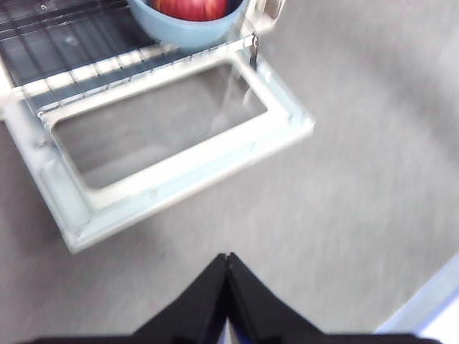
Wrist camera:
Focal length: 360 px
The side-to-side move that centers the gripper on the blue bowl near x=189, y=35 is 1.6 inches left.
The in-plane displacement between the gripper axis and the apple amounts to 1.3 inches left and 4.6 inches up.
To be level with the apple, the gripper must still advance 13.5 inches.
